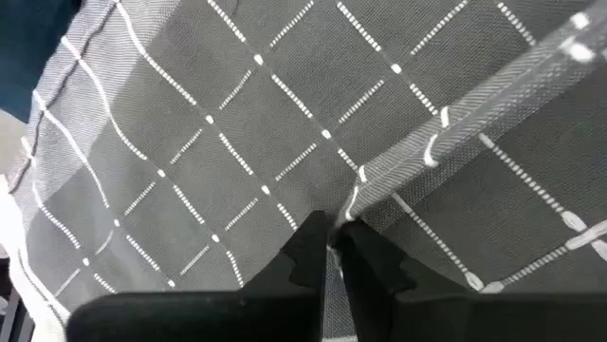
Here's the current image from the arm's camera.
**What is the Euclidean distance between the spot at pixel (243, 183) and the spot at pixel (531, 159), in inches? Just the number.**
3.7

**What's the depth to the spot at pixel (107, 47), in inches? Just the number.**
4.8

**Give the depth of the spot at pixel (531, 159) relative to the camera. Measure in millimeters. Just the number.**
93

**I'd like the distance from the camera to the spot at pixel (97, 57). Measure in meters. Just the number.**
0.123

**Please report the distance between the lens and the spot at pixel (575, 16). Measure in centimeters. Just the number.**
8.2

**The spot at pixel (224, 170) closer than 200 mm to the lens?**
Yes

